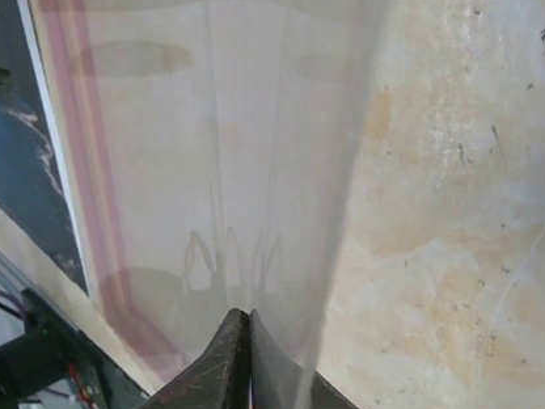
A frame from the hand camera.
> is the camera less than 20 centimeters away from pixel [135, 355]
No.
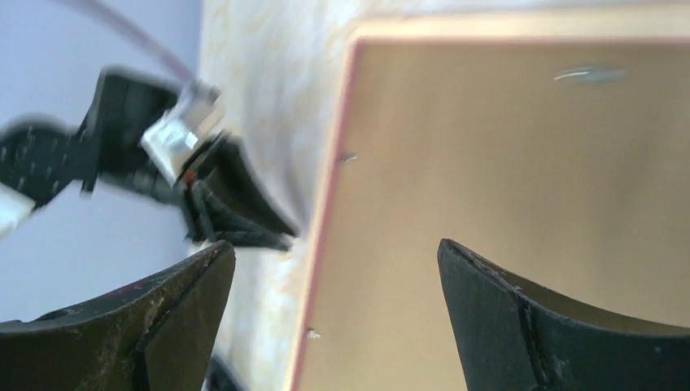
> is the camera less than 60 centimeters away from pixel [287, 242]
Yes.
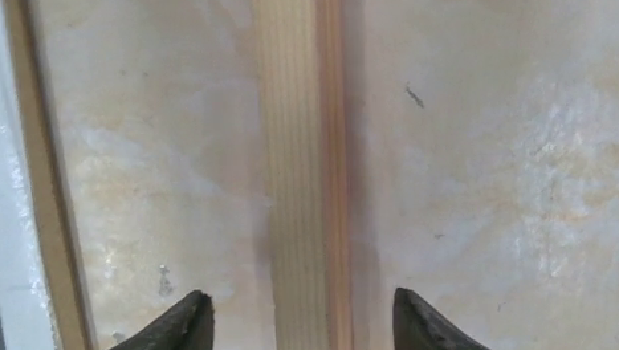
> is the camera less than 6.9 centimeters away from pixel [272, 130]
No.
